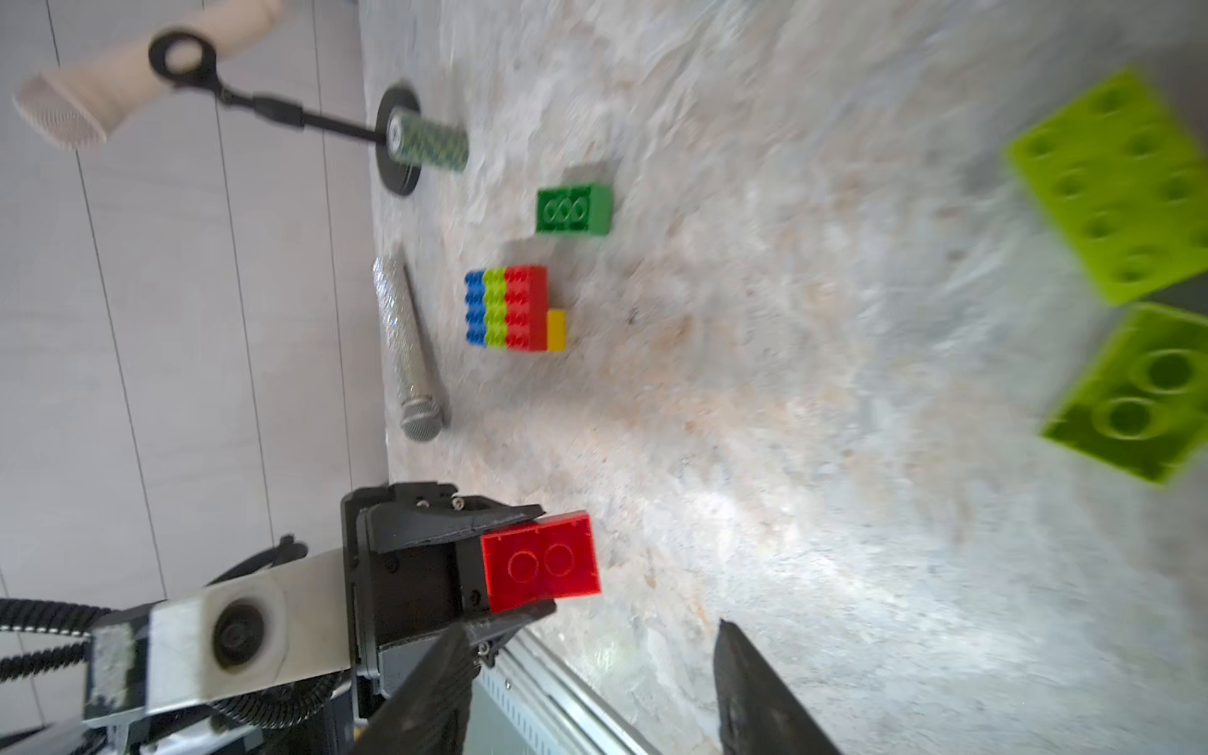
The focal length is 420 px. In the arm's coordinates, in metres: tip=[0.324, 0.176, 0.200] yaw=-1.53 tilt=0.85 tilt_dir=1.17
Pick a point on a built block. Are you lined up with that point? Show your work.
Built block: at (512, 307)
Spot straight below the gripper: (842, 469)
Offset right in the image ≈ -0.245 m
Offset up in the image ≈ 0.086 m
Image right, in the arm's axes = (cos(yaw), sin(yaw)) = (cos(-1.53), sin(-1.53)) = (0.041, -0.999)
Image up, in the arm's axes = (-sin(yaw), cos(yaw)) = (0.999, 0.041)
Move = offset right × image right + offset up × image up = -0.245 × (0.041, -0.999) + 0.086 × (0.999, 0.041) = (0.076, 0.248) m
Target = tip + move = (0.324, 0.176) + (0.076, 0.248) = (0.400, 0.424) m
Length of the move = √(0.076² + 0.248²) = 0.259 m
Lined up (within 0.02 m)? 0.259 ≥ 0.02, so no
